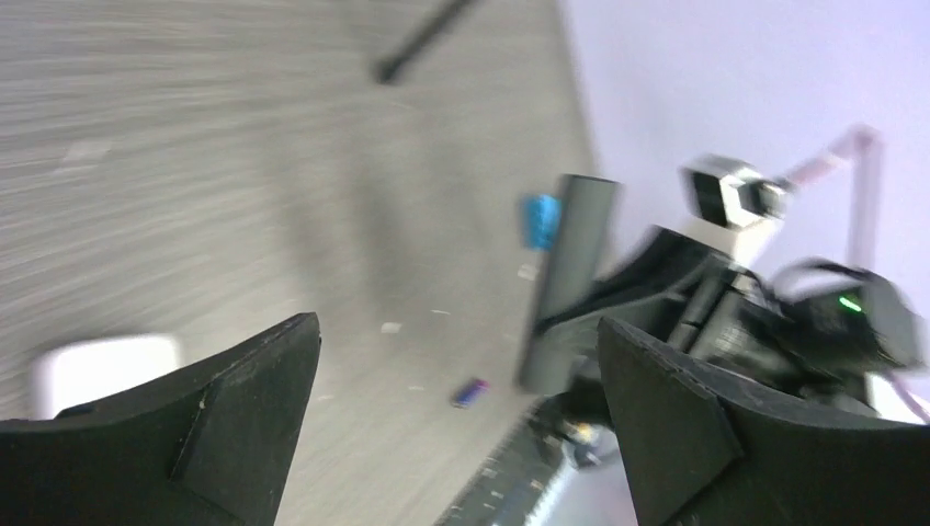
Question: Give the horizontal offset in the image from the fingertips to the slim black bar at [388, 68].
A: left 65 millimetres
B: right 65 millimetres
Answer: A

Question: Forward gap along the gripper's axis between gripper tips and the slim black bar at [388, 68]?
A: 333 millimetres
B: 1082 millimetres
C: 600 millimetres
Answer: A

